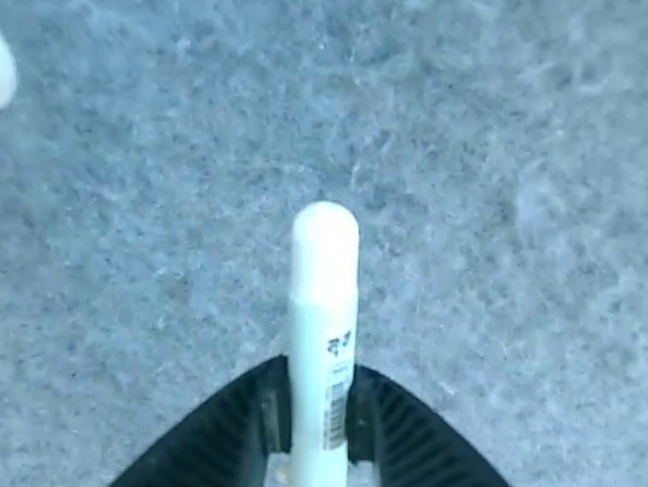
Which of these is closer to the viewer: the white pen at <326, 304> or pixel <194, 114>? Answer in a sentence. Answer: Between the white pen at <326, 304> and pixel <194, 114>, the lens is nearest to the white pen at <326, 304>.
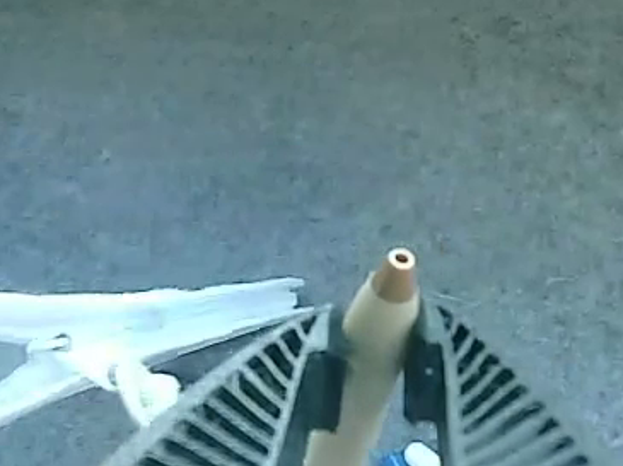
Which of these is closer to the viewer: pixel <564, 436> or the tan pen at <360, 386>? Answer in a sentence. Answer: Between pixel <564, 436> and the tan pen at <360, 386>, the lens is nearest to pixel <564, 436>.
